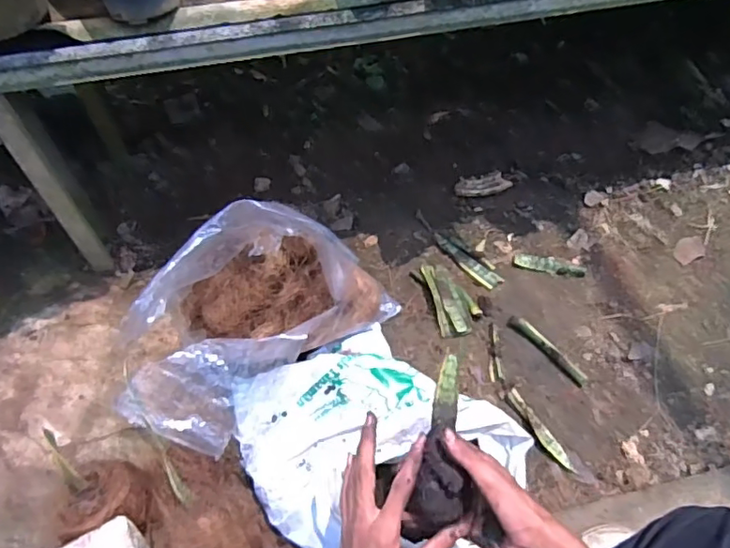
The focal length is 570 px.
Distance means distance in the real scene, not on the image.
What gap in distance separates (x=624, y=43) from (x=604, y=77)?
0.397 feet

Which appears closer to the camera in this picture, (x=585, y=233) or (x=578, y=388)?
(x=578, y=388)

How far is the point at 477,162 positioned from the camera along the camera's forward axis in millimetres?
1304

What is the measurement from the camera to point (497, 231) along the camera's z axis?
3.550 ft

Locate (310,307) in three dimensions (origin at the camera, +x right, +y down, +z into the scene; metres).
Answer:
(-0.079, 0.048, 0.814)

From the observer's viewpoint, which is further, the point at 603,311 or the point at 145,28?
the point at 603,311

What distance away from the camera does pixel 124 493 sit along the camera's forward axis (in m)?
0.711

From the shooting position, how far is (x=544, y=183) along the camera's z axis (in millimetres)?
1164

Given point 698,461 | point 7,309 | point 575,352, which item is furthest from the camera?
point 7,309

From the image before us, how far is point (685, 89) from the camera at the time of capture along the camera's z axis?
4.476ft

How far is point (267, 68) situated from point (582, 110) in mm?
788

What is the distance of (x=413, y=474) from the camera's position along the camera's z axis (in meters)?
0.539

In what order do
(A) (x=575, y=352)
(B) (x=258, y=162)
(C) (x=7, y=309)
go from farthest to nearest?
(B) (x=258, y=162)
(C) (x=7, y=309)
(A) (x=575, y=352)

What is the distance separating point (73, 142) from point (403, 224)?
0.837m

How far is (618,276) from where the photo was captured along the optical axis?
0.994 m

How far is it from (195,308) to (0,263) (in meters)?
0.606

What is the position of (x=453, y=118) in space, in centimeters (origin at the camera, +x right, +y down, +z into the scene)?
(20.7, -36.3, 132.5)

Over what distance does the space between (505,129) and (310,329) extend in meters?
0.777

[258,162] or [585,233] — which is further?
[258,162]

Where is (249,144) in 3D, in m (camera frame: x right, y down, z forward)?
(-0.272, -0.305, 1.330)

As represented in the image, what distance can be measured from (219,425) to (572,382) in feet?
1.724

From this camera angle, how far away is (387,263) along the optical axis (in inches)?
41.20

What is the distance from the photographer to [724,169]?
1.148m
